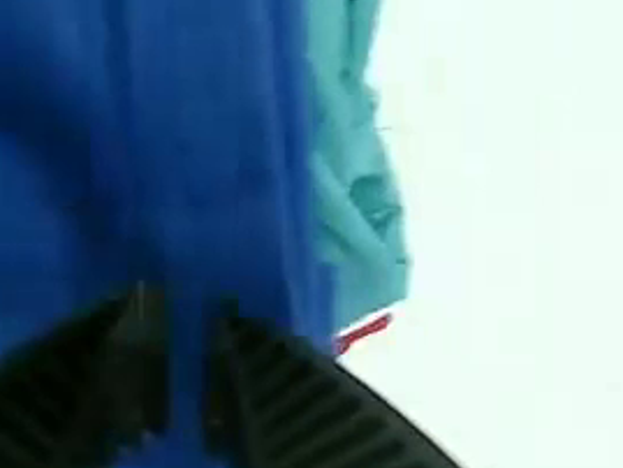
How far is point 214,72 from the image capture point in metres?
0.163

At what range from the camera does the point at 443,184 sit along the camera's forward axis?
0.237 m

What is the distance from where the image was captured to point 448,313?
239 mm

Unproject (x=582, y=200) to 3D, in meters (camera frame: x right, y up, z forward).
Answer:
(0.061, 0.008, 0.244)

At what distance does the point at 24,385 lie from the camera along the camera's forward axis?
11.1 cm

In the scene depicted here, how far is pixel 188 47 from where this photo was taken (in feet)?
0.530

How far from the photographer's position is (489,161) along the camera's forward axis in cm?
23.9

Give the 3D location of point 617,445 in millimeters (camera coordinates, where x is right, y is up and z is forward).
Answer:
(69, -48, 249)

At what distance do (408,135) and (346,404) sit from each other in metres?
0.130

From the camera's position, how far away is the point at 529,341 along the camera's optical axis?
243 millimetres

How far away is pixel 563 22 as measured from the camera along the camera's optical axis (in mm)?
241

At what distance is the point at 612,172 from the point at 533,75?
2.9 cm

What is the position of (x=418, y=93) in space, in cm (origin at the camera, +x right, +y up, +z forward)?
(2.4, 3.1, 23.4)

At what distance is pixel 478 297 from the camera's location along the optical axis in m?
0.240
